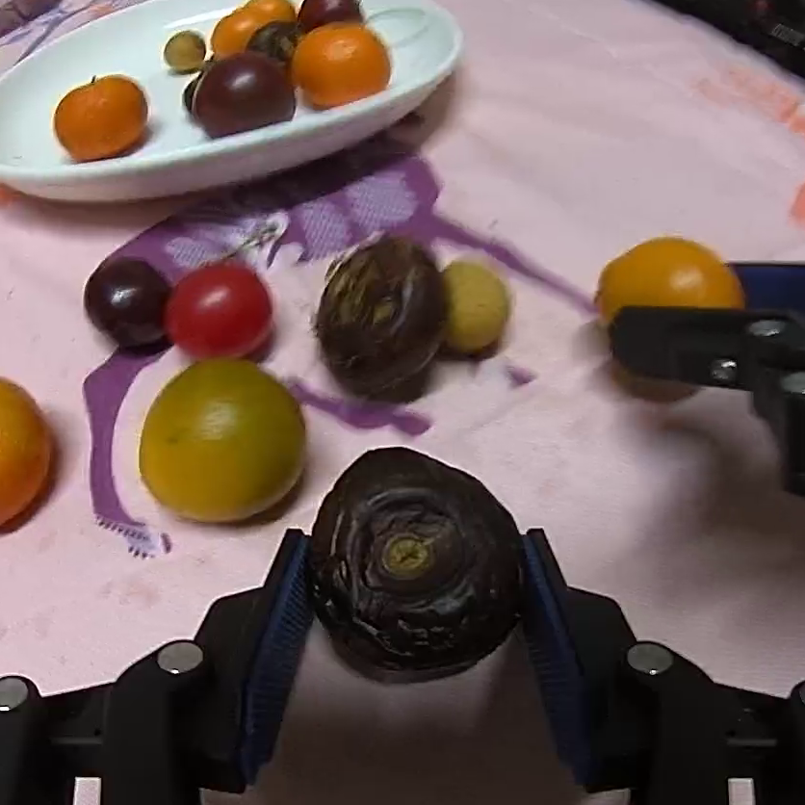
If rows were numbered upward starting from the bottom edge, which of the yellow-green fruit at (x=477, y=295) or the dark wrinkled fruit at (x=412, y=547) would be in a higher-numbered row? the yellow-green fruit
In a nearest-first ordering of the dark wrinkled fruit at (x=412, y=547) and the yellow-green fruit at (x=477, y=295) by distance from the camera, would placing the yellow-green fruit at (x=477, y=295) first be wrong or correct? wrong
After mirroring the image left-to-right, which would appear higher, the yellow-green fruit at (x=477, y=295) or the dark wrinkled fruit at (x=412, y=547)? the yellow-green fruit
